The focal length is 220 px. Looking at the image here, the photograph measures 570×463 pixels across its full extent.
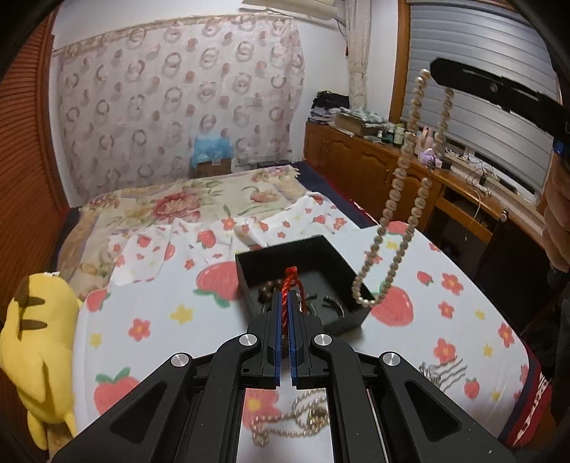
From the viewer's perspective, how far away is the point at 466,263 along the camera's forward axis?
4.028ft

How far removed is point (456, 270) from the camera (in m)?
0.347

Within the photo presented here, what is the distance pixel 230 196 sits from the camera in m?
1.095

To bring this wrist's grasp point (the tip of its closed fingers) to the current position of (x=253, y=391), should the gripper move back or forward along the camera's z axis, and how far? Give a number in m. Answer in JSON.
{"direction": "forward", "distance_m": 0.058}

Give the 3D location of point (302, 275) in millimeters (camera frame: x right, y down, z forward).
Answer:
(26, 48, 323)

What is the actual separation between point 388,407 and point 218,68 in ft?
6.911

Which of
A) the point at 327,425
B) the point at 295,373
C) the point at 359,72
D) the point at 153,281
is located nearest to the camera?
the point at 295,373

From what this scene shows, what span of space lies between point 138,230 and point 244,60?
5.497 ft

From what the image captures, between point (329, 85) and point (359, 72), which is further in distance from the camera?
point (329, 85)

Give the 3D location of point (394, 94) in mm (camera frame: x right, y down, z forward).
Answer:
(959, -1299, 1415)

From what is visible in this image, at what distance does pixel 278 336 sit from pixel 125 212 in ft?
3.836

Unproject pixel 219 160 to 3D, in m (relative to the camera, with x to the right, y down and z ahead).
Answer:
(-0.555, -0.704, 1.723)

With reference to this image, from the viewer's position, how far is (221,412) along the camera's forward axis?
0.045 m

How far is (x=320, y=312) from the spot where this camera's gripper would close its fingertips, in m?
0.156

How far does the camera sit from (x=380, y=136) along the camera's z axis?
5.019ft

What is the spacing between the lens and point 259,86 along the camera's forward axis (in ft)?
5.242

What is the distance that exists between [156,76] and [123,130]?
533mm

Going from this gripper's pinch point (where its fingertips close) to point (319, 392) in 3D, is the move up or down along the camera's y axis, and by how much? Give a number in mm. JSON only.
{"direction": "down", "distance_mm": 125}

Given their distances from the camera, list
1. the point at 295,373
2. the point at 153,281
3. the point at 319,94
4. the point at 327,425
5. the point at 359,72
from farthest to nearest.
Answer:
1. the point at 319,94
2. the point at 359,72
3. the point at 153,281
4. the point at 327,425
5. the point at 295,373

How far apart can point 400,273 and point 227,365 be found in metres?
0.350

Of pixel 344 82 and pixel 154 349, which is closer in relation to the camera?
pixel 154 349

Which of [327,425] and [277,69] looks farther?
[277,69]

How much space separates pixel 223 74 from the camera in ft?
4.657

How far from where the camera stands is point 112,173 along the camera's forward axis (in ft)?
4.709

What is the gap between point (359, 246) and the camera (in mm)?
387

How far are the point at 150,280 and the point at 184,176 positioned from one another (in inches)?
72.06

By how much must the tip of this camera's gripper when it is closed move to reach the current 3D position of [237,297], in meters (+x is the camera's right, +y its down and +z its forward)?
(-0.064, 0.039, 0.155)
